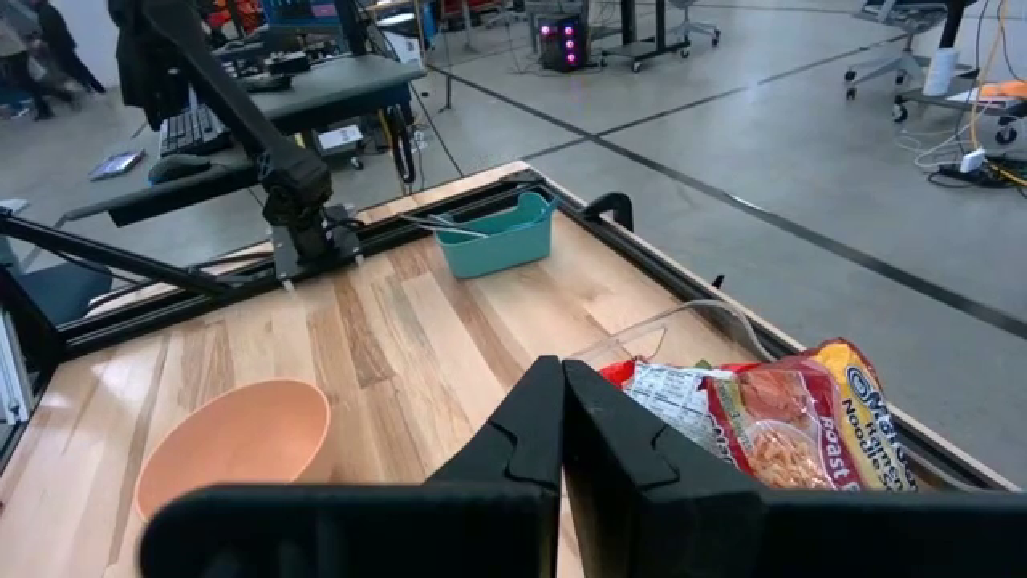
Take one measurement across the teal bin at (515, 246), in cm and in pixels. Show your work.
Physical size: about 14.7 cm
Edges: (447, 263), (551, 217)
Size in the image = sqrt((551 - 447)^2 + (263 - 217)^2) = 114 px
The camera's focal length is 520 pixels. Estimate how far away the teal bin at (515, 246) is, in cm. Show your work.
Depth = focal length * physical size / size in the image = 520 * 14.7 / 114 = 67.1 cm
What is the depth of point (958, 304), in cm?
173.1
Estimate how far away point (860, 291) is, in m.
1.861
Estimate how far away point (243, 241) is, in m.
2.824
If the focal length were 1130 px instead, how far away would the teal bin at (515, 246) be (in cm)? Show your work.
Depth = focal length * physical size / size in the image = 1130 * 14.7 / 114 = 145.7 cm
